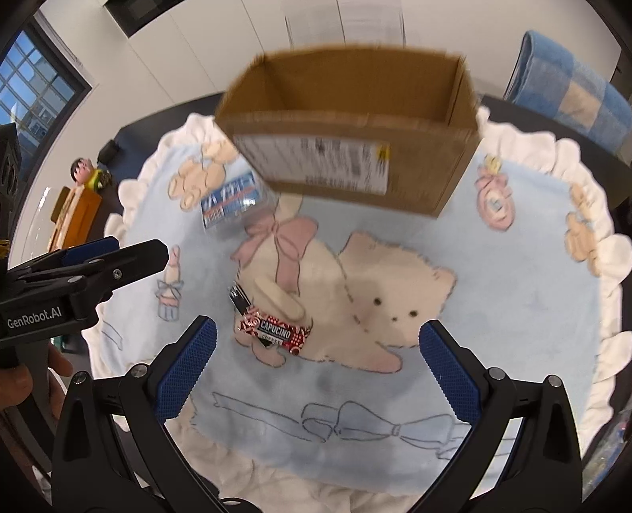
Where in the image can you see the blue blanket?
[527,300]

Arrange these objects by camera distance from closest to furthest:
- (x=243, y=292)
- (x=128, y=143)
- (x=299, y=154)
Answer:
(x=299, y=154) → (x=243, y=292) → (x=128, y=143)

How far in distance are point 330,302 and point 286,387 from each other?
0.095 metres

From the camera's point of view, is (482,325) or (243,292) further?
(243,292)

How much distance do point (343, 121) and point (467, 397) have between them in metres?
0.153

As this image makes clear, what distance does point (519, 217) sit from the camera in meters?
0.202

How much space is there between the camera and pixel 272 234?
0.864ft

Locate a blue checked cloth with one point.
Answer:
[570, 93]

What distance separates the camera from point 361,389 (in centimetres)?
19.7

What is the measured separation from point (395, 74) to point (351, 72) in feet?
0.134

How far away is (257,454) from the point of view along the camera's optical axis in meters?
0.189

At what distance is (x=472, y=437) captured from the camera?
0.138ft

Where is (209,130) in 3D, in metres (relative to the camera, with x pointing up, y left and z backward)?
(0.207, 0.173, -0.336)

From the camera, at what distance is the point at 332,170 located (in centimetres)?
19.6

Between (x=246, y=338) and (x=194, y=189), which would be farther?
(x=194, y=189)

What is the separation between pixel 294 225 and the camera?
10.26 inches

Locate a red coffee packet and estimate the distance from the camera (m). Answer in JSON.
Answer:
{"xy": [273, 334], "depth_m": 0.221}

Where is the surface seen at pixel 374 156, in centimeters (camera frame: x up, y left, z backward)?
(7.0, -4.1, -15.8)

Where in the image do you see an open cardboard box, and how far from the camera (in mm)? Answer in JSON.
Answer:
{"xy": [355, 157], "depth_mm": 168}

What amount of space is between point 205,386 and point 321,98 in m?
0.338

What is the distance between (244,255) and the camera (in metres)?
0.263
